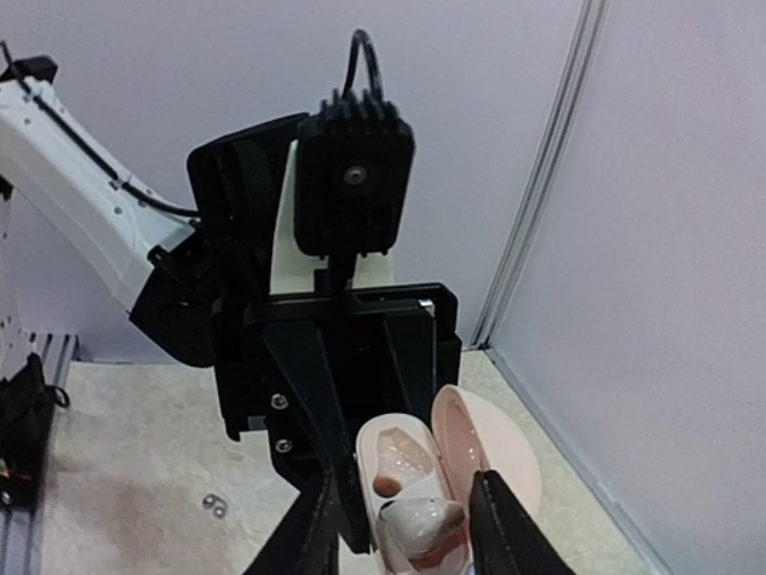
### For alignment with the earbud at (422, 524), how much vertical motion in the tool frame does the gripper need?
Down: 0.6 cm

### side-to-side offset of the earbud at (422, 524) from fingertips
Right: 0.4 cm

